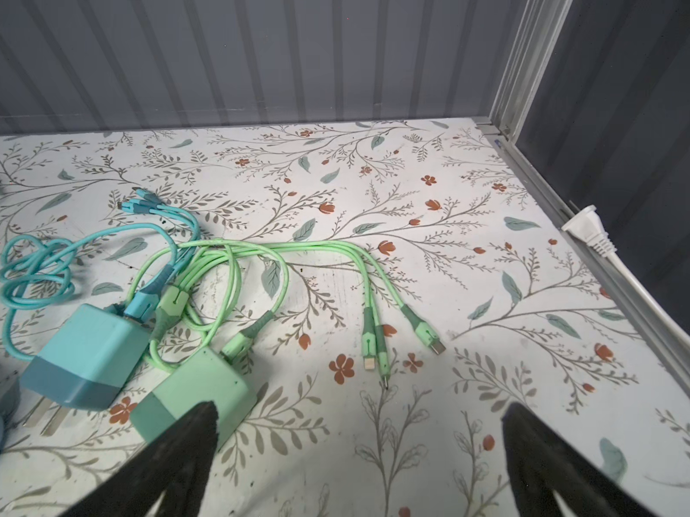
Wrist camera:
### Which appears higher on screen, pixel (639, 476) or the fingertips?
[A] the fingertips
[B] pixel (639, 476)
A

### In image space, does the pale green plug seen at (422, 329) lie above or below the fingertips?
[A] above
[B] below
A

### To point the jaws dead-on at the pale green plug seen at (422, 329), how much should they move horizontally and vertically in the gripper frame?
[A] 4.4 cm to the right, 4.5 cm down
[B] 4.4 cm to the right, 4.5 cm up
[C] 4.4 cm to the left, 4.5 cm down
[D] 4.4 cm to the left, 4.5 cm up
A

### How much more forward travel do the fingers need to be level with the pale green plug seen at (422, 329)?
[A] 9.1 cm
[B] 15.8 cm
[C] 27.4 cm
A

